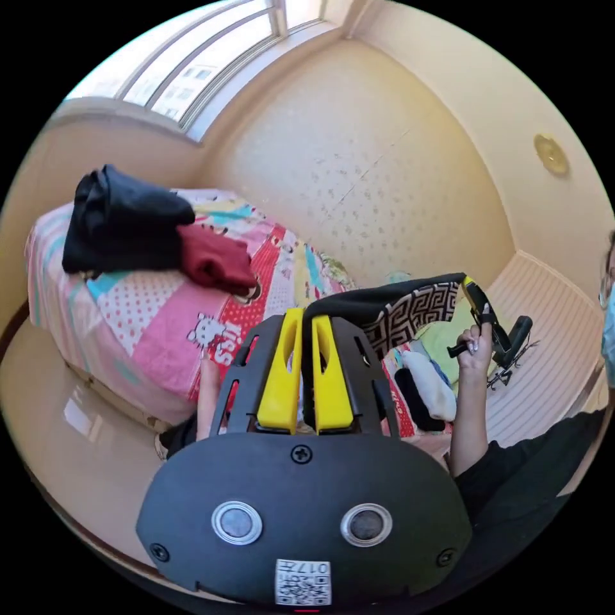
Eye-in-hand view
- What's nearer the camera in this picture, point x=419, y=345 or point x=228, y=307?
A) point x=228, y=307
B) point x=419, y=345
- A)
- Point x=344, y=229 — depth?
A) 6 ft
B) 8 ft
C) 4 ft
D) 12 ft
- A)
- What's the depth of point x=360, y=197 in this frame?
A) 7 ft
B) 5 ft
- B)
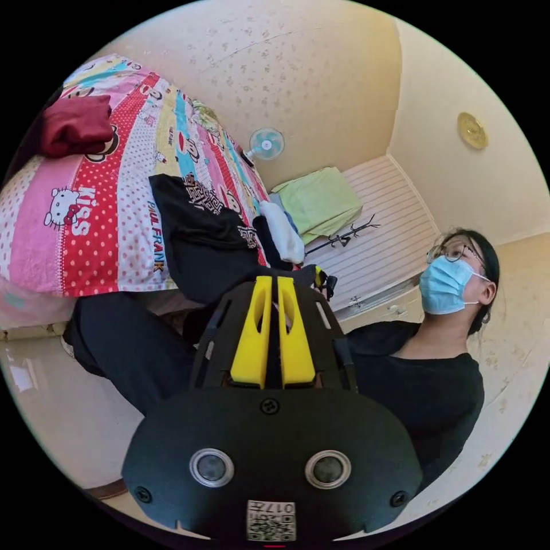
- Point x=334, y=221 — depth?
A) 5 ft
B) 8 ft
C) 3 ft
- B)
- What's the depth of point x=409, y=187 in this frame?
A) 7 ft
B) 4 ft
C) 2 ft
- A)
